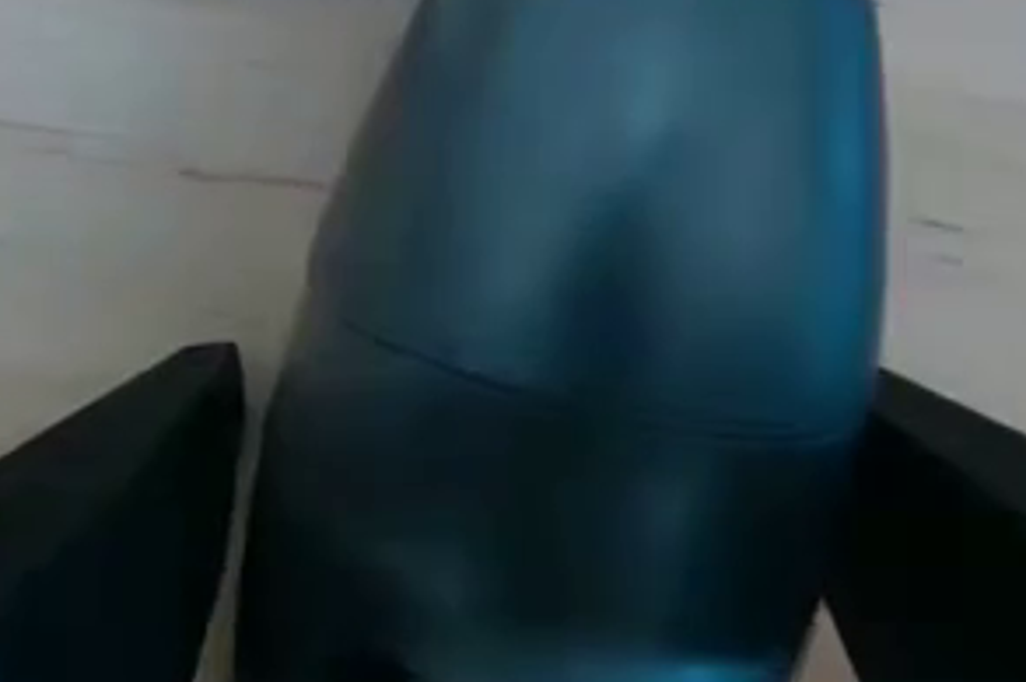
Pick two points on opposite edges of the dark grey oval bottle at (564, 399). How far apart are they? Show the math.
True span ≈ 4.1 cm
Opposite edges: (289, 353), (849, 447)
Span in pixels = √((849 - 289)² + (447 - 353)²) = 568 px
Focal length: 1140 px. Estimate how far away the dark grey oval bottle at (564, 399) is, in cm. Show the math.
Distance from the camera = focal length × true span / span in pixels = 1140 × 4.1 / 568 = 8.2 cm
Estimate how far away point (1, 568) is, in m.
0.06
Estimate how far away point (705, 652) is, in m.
0.08
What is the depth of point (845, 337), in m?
0.08
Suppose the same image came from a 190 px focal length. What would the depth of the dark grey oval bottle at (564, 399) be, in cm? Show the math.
Distance from the camera = focal length × true span / span in pixels = 190 × 4.1 / 568 = 1.4 cm
